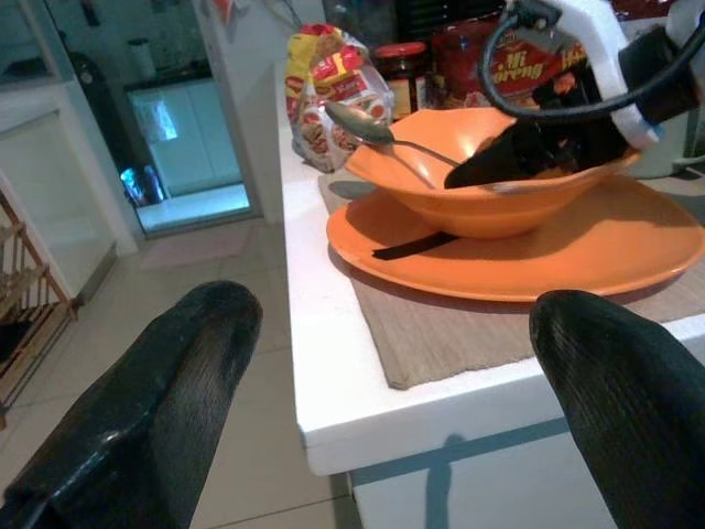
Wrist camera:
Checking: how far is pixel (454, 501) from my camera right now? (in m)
Estimated at 0.262m.
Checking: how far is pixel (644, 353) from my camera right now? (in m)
Estimated at 0.069m.
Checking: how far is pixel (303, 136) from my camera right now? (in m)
Estimated at 0.491m.
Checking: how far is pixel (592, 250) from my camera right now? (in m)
Estimated at 0.272m.
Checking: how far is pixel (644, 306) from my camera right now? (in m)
Estimated at 0.227m.
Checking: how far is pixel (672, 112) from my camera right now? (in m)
Estimated at 0.222m.
